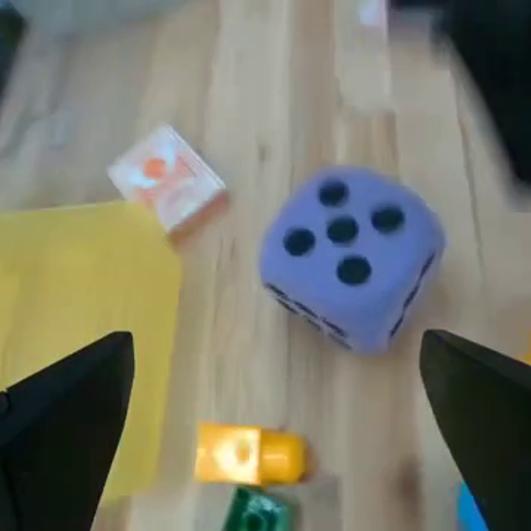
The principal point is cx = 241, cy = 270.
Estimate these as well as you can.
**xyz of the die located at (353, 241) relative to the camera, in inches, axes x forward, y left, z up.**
9.6, -2.3, 0.6

